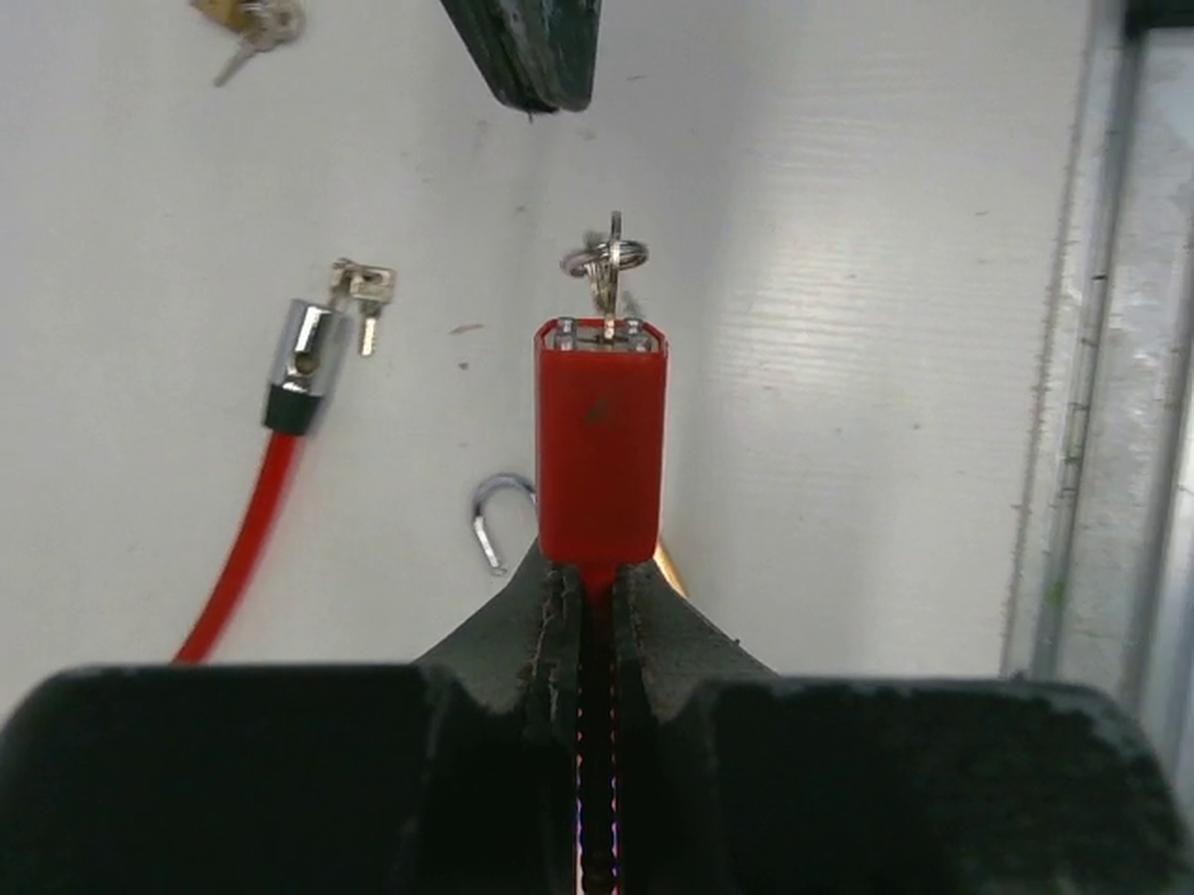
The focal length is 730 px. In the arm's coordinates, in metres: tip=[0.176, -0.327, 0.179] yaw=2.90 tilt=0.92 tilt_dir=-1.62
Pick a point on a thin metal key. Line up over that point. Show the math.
Thin metal key: pixel (284, 32)
Going straight down, the gripper lands at: (693, 505)
Error right in the image ~ -0.193 m
Error up in the image ~ 0.220 m
Image right, in the arm's axes = (cos(yaw), sin(yaw)) = (cos(2.90), sin(2.90)) = (-0.971, 0.239)
Image up, in the arm's axes = (-sin(yaw), cos(yaw)) = (-0.239, -0.971)
Move = error right * image right + error up * image up = -0.193 * (-0.971, 0.239) + 0.220 * (-0.239, -0.971) = (0.135, -0.260) m
New position = tip + move = (0.176, -0.327) + (0.135, -0.260) = (0.311, -0.587) m
Length of the move = sqrt(0.135**2 + (-0.260)**2) = 0.293 m
Lined up before the move (within 0.02 m)? 0.293 >= 0.02, so no
